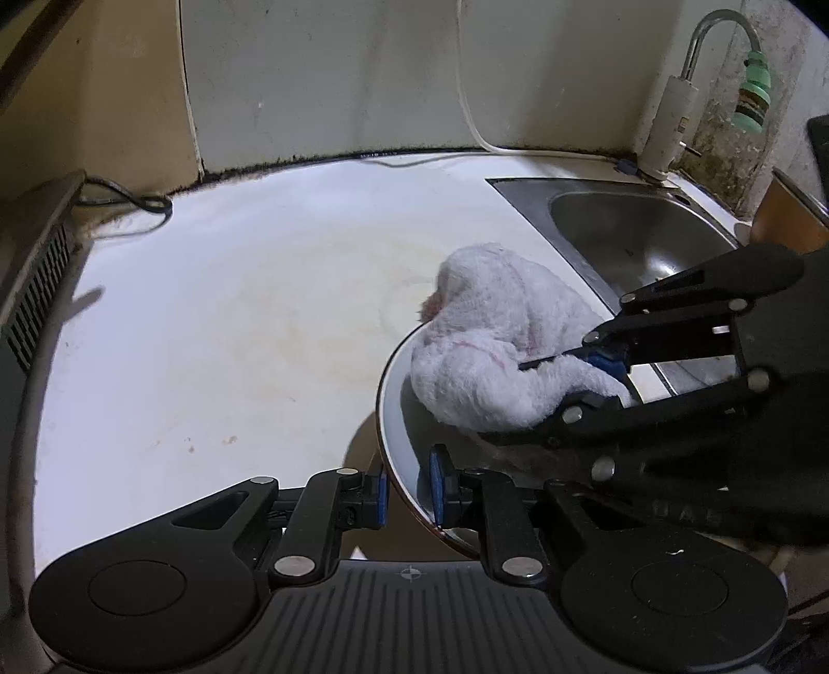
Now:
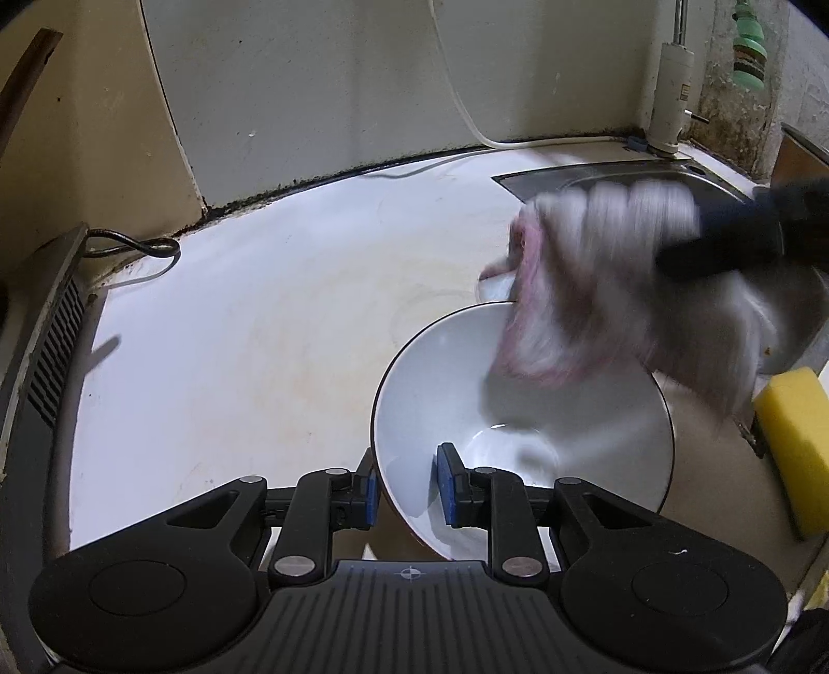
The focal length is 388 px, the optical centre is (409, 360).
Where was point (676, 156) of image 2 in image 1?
[664, 184]
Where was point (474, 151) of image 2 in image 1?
[471, 152]
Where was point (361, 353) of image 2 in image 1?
[349, 327]
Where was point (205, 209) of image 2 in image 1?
[202, 172]
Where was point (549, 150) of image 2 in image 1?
[543, 161]
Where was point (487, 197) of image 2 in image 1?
[480, 196]
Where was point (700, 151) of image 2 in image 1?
[688, 182]
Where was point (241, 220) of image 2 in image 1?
[237, 187]
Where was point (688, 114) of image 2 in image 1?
[682, 146]
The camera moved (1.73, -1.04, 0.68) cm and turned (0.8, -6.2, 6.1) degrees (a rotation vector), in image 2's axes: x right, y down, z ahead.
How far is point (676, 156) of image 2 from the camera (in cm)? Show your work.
Same point in image 1: (664, 184)
Lens distortion: too large to triangulate
Depth ≈ 46.7 cm
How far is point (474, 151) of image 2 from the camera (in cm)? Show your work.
Same point in image 1: (471, 152)
Lens distortion: too large to triangulate
Depth ≈ 43.3 cm
